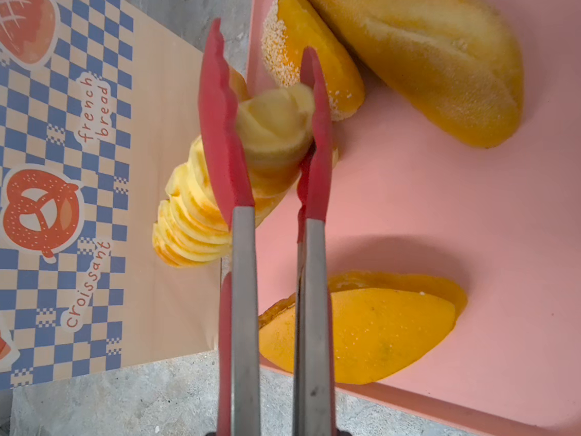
Input: Point (269,177) — depth?
1: 128 millimeters
2: 65 millimeters
3: 252 millimeters
4: 33 millimeters
Output: 1
Input: What's nearer the camera in this picture, point (212,415) or point (88,298)?
1: point (88,298)
2: point (212,415)
Output: 1
Input: Now find how far point (269,177) is from point (62,417).
1: 262 millimeters
2: 561 millimeters
3: 122 millimeters
4: 57 millimeters
Output: 2
